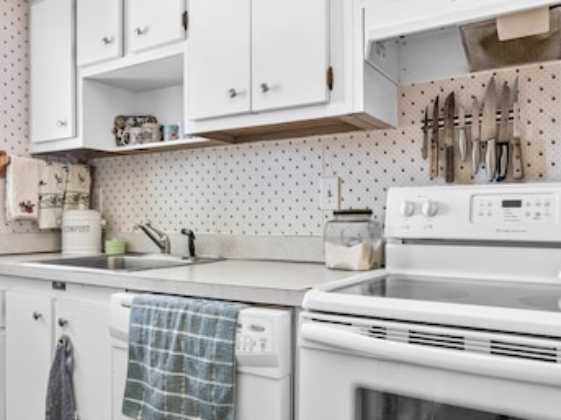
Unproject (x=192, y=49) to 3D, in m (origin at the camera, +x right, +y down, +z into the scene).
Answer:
(-0.34, -0.63, 1.97)

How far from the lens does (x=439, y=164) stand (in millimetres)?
1748

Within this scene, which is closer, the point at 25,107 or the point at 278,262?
the point at 278,262

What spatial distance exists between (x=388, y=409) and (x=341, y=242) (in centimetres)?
67

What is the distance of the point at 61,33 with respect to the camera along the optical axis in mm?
2465

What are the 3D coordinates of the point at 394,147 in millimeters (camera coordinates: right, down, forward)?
(439, -235, 1864)

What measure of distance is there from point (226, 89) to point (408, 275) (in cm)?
95

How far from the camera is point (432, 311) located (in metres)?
1.00

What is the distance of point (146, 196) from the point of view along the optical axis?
2599mm

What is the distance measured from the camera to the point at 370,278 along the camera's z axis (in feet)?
4.80

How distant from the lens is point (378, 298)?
111cm

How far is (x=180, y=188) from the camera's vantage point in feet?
8.05

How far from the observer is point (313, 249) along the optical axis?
2.00m

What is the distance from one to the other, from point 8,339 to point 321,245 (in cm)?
134

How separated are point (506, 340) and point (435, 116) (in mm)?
1027

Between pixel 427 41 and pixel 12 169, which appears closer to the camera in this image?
pixel 427 41

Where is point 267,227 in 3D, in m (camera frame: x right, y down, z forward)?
(-0.05, 0.08, 2.16)

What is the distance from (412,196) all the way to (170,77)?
1.36 m

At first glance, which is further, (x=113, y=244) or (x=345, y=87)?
(x=113, y=244)

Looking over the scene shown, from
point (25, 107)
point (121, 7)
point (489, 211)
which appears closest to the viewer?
point (489, 211)

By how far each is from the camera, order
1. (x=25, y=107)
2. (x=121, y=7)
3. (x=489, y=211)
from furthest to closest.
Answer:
1. (x=25, y=107)
2. (x=121, y=7)
3. (x=489, y=211)

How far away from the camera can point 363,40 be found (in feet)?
5.17

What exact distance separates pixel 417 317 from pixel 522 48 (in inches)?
41.7
